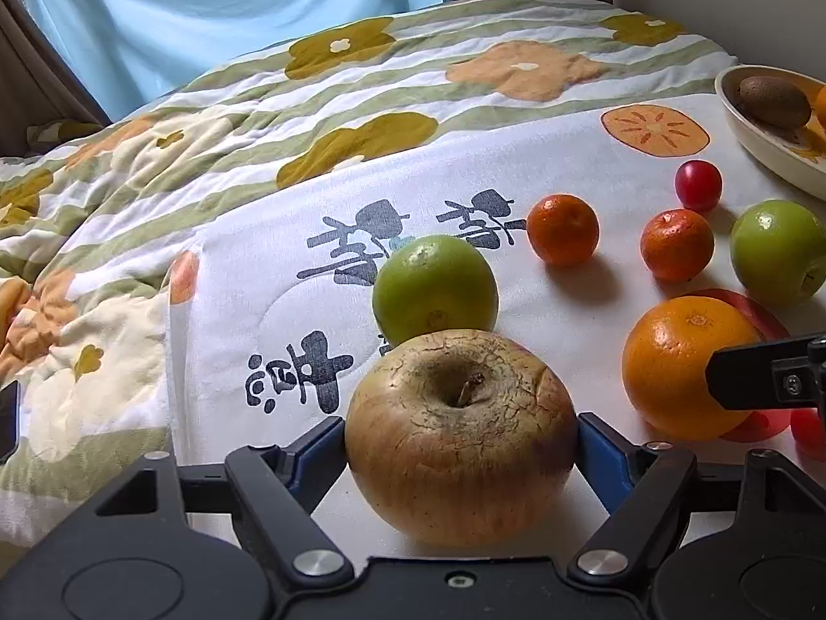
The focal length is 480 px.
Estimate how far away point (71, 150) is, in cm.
84.0
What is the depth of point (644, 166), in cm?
29.4
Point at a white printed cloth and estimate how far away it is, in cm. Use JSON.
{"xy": [263, 281], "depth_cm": 25.8}
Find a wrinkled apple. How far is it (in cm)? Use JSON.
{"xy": [461, 439], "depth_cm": 11.7}
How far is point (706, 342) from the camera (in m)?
0.156
